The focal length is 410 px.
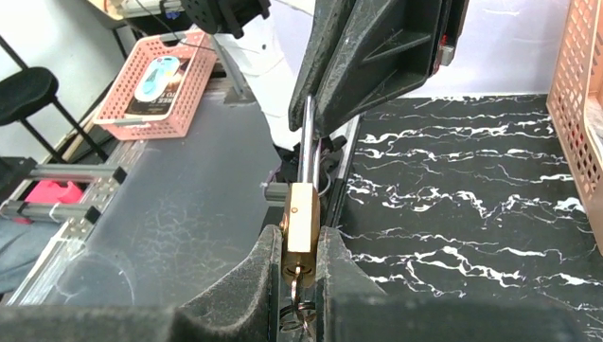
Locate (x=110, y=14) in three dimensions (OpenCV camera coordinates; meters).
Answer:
(-1.062, -0.869, 2.375)

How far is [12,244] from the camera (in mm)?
931

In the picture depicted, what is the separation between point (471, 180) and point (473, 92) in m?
0.266

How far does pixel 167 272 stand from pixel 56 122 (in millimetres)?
2025

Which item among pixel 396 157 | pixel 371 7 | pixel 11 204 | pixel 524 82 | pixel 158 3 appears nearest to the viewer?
pixel 371 7

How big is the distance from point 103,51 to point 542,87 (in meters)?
2.595

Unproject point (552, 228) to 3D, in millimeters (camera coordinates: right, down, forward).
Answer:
(367, 84, 572)

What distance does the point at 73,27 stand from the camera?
2472 millimetres

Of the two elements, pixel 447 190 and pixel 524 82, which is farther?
pixel 524 82

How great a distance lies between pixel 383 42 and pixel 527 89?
75.3 centimetres

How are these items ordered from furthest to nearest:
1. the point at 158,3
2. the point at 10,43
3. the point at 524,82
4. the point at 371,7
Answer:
the point at 10,43 > the point at 158,3 > the point at 524,82 > the point at 371,7

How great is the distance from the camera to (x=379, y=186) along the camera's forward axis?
715 millimetres

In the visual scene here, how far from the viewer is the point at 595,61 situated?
65.0cm

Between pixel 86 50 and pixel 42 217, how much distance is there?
6.453 ft

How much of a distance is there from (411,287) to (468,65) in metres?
0.476

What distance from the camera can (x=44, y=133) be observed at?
2.283 m

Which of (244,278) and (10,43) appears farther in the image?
(10,43)

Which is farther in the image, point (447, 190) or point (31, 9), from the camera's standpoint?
point (31, 9)

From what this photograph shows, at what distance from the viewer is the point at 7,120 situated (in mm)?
1684

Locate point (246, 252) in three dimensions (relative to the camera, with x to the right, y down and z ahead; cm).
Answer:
(-9.2, 13.9, 70.1)

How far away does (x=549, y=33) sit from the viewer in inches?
28.11

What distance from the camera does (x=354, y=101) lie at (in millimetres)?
193

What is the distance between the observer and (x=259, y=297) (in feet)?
0.268
